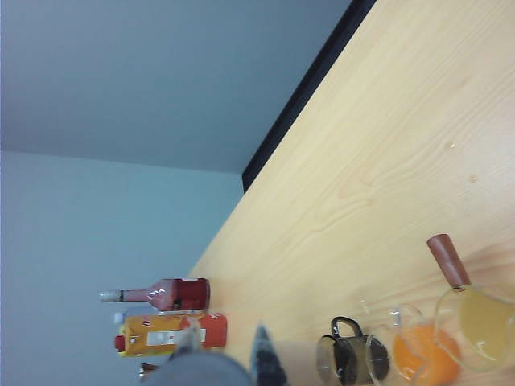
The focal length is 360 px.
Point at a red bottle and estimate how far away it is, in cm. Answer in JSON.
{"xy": [160, 293], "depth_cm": 100.0}
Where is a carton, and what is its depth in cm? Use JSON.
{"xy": [174, 333], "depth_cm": 83.4}
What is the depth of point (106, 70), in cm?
181.8
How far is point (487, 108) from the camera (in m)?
0.32
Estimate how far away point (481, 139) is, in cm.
32.4
